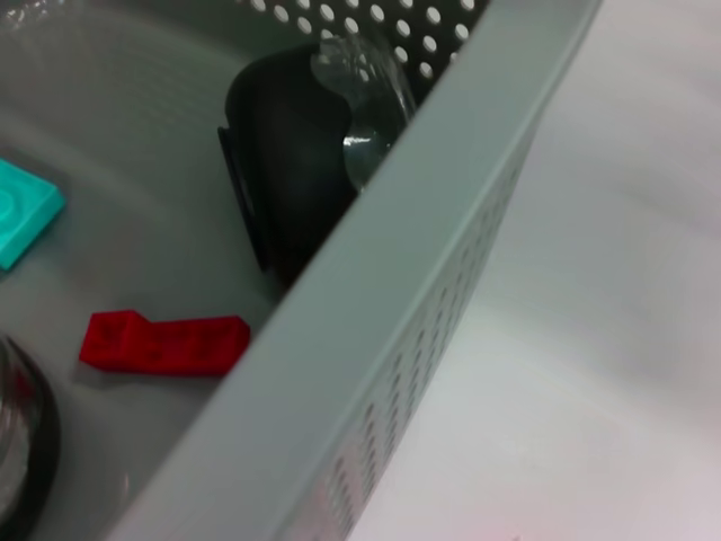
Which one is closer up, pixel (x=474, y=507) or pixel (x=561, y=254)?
pixel (x=474, y=507)
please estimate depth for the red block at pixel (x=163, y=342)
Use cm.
21.0
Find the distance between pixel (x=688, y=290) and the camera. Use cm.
22.7
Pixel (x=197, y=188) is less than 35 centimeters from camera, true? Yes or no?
yes
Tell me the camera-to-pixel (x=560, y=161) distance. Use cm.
25.1
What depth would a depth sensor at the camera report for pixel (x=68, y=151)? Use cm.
25.5
